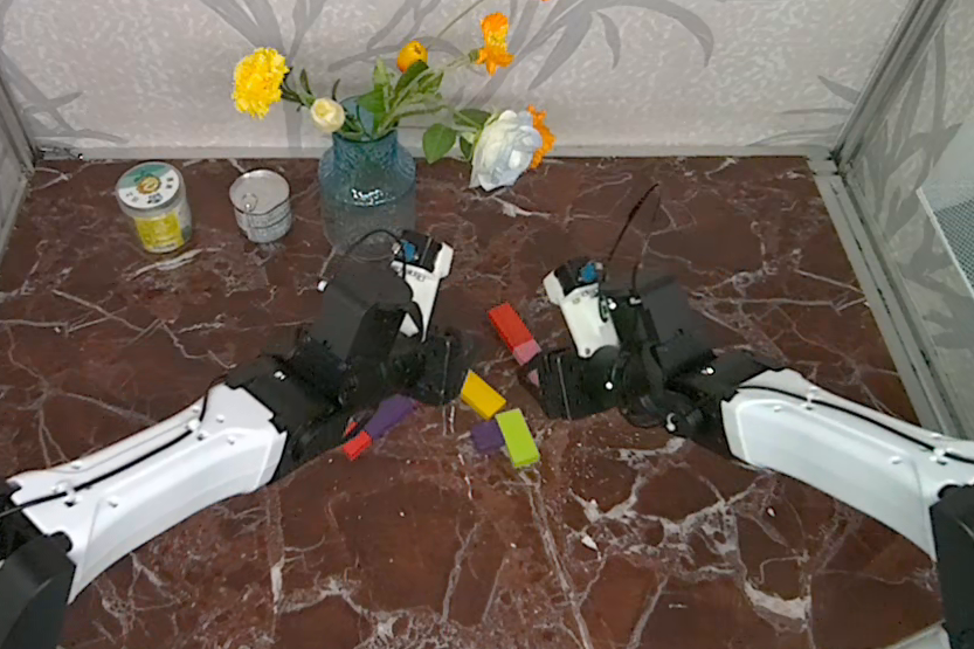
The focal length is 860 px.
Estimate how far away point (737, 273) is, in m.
1.102
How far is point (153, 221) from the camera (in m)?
1.088
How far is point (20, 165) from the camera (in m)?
1.245
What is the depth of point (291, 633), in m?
0.826
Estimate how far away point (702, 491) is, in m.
0.915
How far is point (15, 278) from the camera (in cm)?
110.2
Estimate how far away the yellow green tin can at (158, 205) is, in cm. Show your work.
Edges: (139, 160), (178, 250)
Actual span ≈ 12.5 cm
Span in the image = sqrt((178 - 139)^2 + (250 - 160)^2) = 98 px
Distance from the camera = focal length * actual span / span in the image = 860 * 12.5 / 98 = 109.7 cm
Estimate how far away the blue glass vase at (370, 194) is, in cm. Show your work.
Edges: (322, 194), (418, 194)
Actual span ≈ 11.7 cm
Span in the image = 418 - 322 = 96 px
Distance from the camera = focal length * actual span / span in the image = 860 * 11.7 / 96 = 104.8 cm
